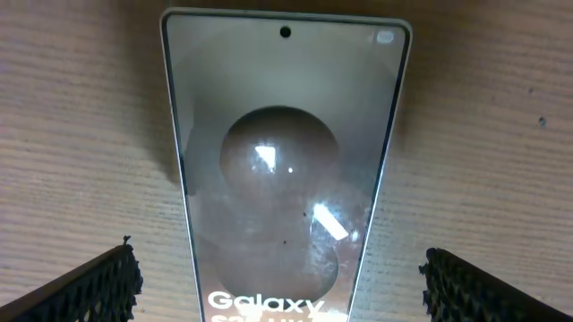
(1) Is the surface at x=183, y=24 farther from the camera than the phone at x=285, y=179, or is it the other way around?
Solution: The phone at x=285, y=179.
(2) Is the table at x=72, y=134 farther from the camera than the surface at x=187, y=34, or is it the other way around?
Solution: The table at x=72, y=134.
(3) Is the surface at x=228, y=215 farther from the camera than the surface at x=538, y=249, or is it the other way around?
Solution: The surface at x=538, y=249.
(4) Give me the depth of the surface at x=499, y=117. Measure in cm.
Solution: 11.2 cm.
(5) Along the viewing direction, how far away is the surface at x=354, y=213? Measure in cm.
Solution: 12.1 cm.
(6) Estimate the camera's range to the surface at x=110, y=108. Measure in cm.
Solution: 11.0 cm.
